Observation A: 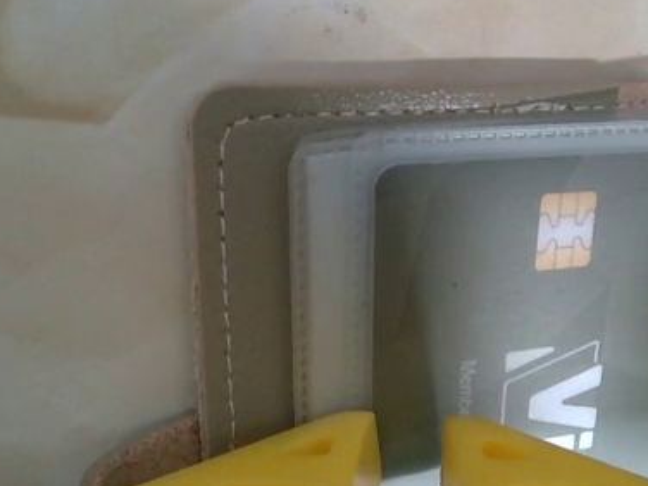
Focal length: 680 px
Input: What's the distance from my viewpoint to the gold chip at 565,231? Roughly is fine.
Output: 95 millimetres
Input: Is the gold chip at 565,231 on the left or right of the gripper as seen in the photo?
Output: right
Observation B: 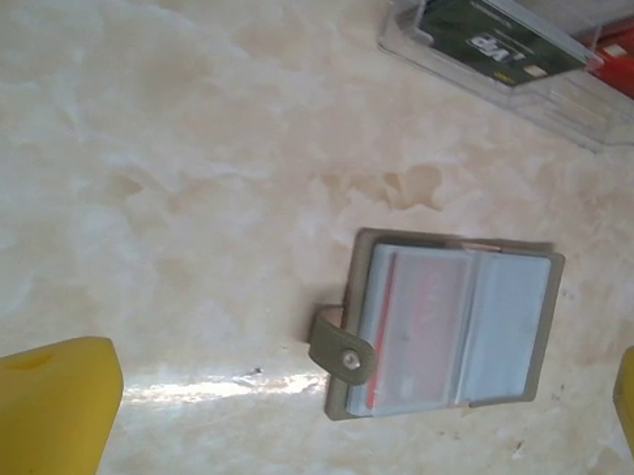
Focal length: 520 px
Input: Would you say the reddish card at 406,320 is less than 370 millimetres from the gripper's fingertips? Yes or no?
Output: yes
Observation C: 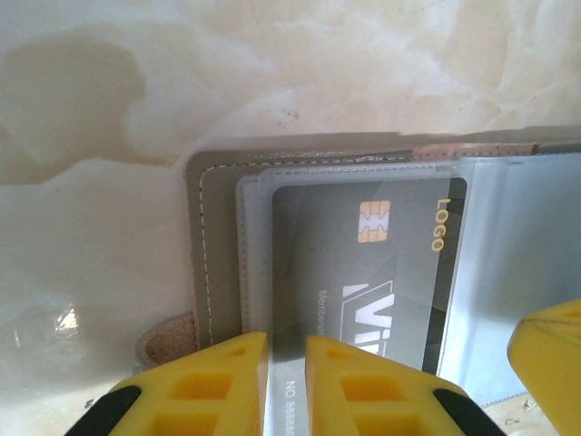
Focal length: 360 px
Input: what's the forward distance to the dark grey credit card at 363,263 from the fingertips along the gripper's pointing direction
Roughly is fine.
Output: 15 millimetres
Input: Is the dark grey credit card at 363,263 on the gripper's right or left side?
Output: right
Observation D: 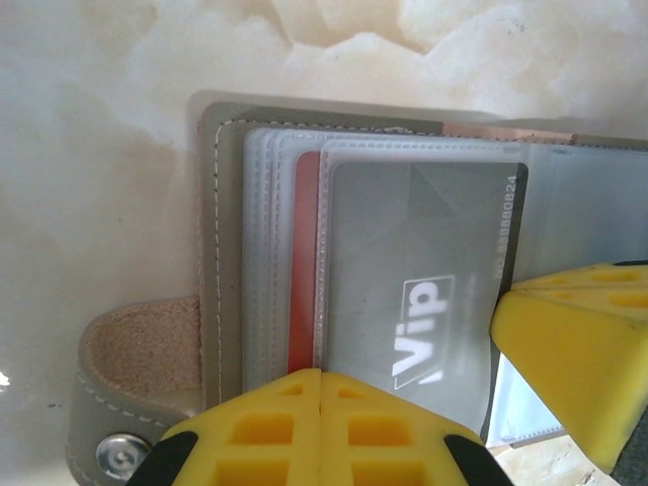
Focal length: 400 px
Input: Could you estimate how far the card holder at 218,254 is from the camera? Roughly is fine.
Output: 87 millimetres
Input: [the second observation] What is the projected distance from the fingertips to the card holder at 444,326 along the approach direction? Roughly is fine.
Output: 163 millimetres
